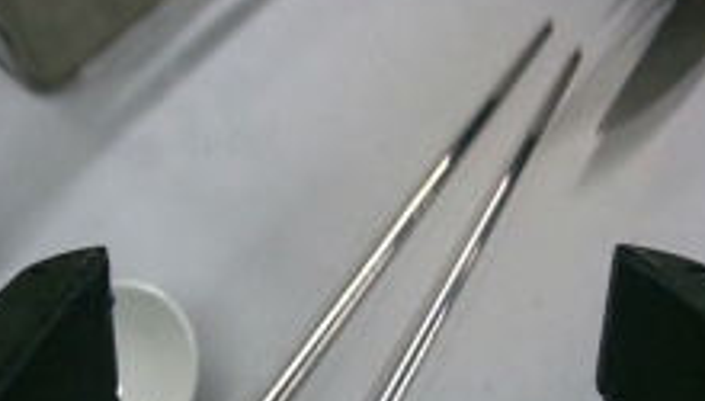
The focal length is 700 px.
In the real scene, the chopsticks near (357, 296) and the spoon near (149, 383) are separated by six centimetres, point to point.
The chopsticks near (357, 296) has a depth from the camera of twenty centimetres.
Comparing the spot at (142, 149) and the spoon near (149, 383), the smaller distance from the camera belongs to the spoon near (149, 383).
